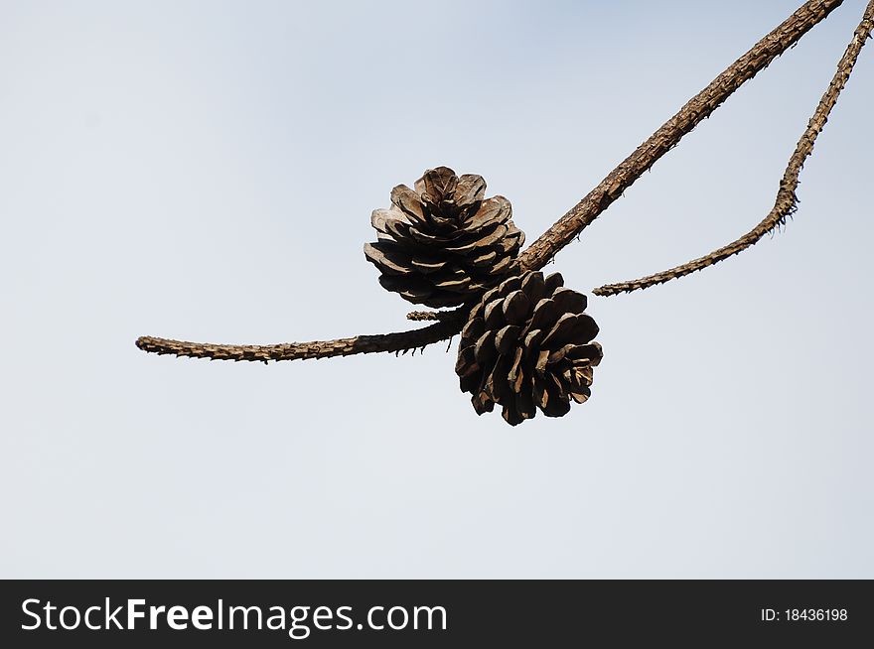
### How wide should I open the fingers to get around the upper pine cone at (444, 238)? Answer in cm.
5.2cm

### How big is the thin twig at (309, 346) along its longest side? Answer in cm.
10.3cm

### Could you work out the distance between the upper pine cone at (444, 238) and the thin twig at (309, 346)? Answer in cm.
7.2cm

